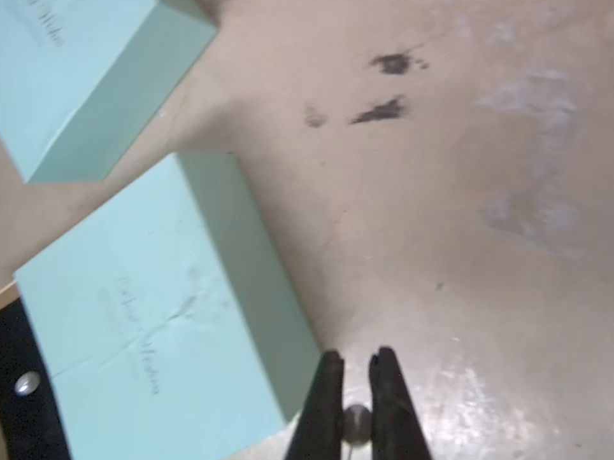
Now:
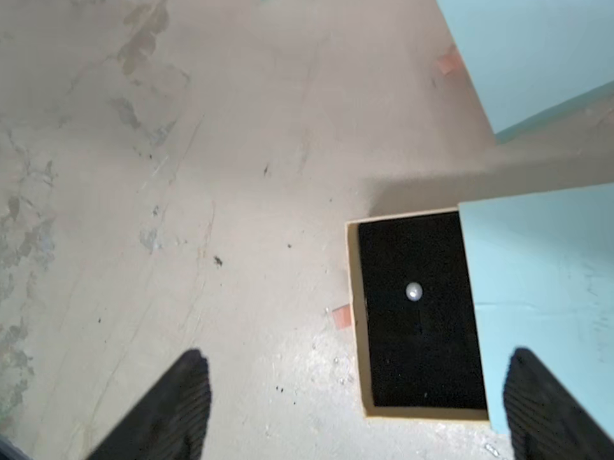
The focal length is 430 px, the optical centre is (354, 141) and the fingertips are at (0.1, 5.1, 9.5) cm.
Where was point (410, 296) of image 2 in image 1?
[20, 392]
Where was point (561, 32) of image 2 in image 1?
[51, 50]
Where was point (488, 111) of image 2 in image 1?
[16, 161]
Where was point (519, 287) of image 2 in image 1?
[79, 342]
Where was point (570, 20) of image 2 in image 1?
[53, 33]
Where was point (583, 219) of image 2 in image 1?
[110, 242]
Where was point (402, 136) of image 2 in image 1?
[28, 206]
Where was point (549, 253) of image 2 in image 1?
[94, 292]
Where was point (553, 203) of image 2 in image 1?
[83, 237]
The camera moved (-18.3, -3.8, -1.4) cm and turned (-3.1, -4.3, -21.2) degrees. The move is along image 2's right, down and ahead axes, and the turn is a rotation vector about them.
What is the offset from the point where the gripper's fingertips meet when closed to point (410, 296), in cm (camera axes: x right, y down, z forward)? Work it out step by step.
In image 1: (20, 392)
Lens distortion: small
Without the rotation = (20, 392) rotated by (3.1, 4.3, 21.2) degrees = (17, 229)
Shift in x = 17 - 410 = -393 px
Pixels from centre = 17 - 354 = -337 px
Depth = (focal length * move right - pixels from centre * move ahead) / shift = (430 * (-18.3) - (-337) * (-1.4)) / (-393) = (-7869 - 471.8) / (-393) = -8340.8 / (-393) = 21.2 cm
Right of the camera: about 2.8 cm
Down from the camera: about 7.2 cm
From the fingertips = (right, down, depth) - fingertips = (2.8, 7.2, 21.2) - (0.1, 5.1, 9.5) = (2.7, 2.1, 11.7) cm
If I closed now, would that point be between the fingertips? no
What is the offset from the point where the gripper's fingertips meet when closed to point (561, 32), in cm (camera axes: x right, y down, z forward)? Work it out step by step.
In image 1: (51, 50)
Lens distortion: small
Without the rotation = (51, 50) rotated by (3.1, 4.3, 21.2) degrees = (146, -65)
Shift in x = 146 - 561 = -415 px
Pixels from centre = 146 - 354 = -208 px
Depth = (focal length * move right - pixels from centre * move ahead) / shift = (430 * (-18.3) - (-208) * (-1.4)) / (-415) = (-7869 - 291.2) / (-415) = -8160.2 / (-415) = 19.7 cm
Right of the camera: about 9.5 cm
Down from the camera: about -4.7 cm
From the fingertips = (right, down, depth) - fingertips = (9.5, -4.7, 19.7) - (0.1, 5.1, 9.5) = (9.4, -9.8, 10.2) cm
If I closed now, would that point be between the fingertips? no
